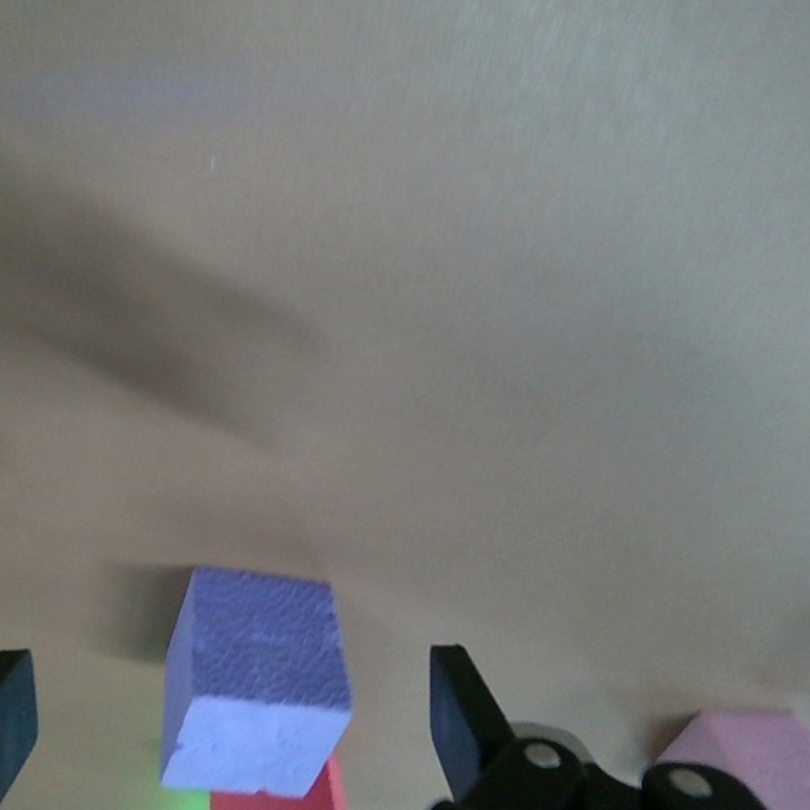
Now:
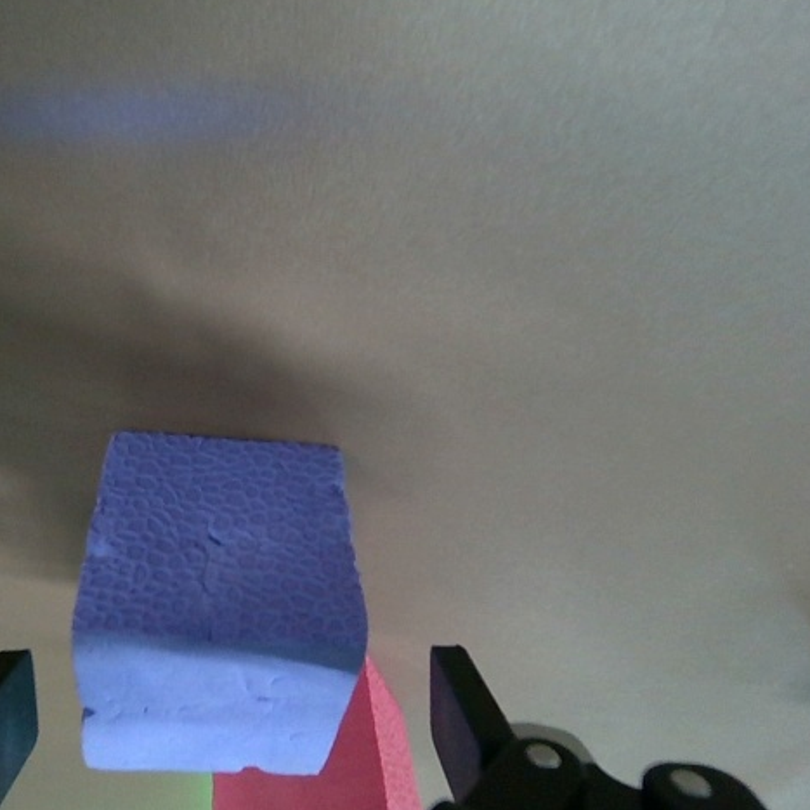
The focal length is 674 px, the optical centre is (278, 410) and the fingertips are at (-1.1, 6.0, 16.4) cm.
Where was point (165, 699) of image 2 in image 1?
[227, 741]
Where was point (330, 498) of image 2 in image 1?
[328, 619]
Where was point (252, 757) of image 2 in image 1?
[266, 782]
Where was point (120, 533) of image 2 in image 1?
[207, 635]
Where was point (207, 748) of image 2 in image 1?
[241, 774]
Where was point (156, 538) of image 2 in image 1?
[228, 640]
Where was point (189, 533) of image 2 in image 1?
[248, 637]
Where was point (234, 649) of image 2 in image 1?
[277, 710]
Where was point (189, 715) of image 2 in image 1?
[238, 752]
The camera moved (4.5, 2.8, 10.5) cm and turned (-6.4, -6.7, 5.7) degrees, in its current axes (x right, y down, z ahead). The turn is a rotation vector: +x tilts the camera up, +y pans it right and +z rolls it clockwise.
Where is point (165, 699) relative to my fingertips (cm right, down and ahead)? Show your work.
Match in image 1: (227, 741)
Lens distortion: small
Corrected for the turn = (227, 741) rotated by (6.4, 6.7, -5.7) degrees = (334, 652)
Shift in x = 334 − 165 = 169 px
Pixels from centre = 334 − 278 = 56 px
Depth = (focal length × move right − pixels from centre × move ahead) / shift = (674 × 4.5 − 56 × 10.5) / 169 = (3033 − 588) / 169 = 2445 / 169 = 14.5 cm
Right of the camera = (x − centre x) × depth / focal length = (165 − 278) × 14.5 / 674 = -2.4 cm
Down from the camera = (y − centre y) × depth / focal length = (699 − 410) × 14.5 / 674 = 6.2 cm
From the fingertips = (right, down, depth) − fingertips = (-2.4, 6.2, 14.5) − (-1.1, 6.0, 16.4) = (-1.3, 0.2, -1.9) cm
Is that point where the fingertips would close? yes
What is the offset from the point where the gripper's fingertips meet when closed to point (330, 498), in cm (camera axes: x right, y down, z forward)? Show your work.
Match in image 1: (328, 619)
Lens distortion: small
Corrected for the turn = (328, 619) rotated by (6.4, 6.7, -5.7) degrees = (423, 532)
Shift in x = 423 − 330 = 93 px
Pixels from centre = 423 − 278 = 145 px
Depth = (focal length × move right − pixels from centre × move ahead) / shift = (674 × 4.5 − 145 × 10.5) / 93 = (3033 − 1522.5) / 93 = 1510.5 / 93 = 16.2 cm
Right of the camera = (x − centre x) × depth / focal length = (330 − 278) × 16.2 / 674 = 1.2 cm
Down from the camera = (y − centre y) × depth / focal length = (498 − 410) × 16.2 / 674 = 2.1 cm
From the fingertips = (right, down, depth) − fingertips = (1.2, 2.1, 16.2) − (-1.1, 6.0, 16.4) = (2.3, -3.9, -0.2) cm
Is that point where the fingertips would close? no
